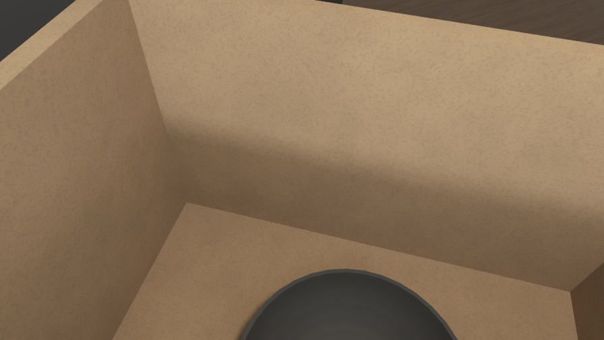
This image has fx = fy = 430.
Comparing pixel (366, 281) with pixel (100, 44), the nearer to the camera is pixel (100, 44).
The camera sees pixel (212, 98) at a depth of 30.6 cm.
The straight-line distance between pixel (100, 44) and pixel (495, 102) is 23.0 cm.
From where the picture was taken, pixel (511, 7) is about 191.3 cm away.
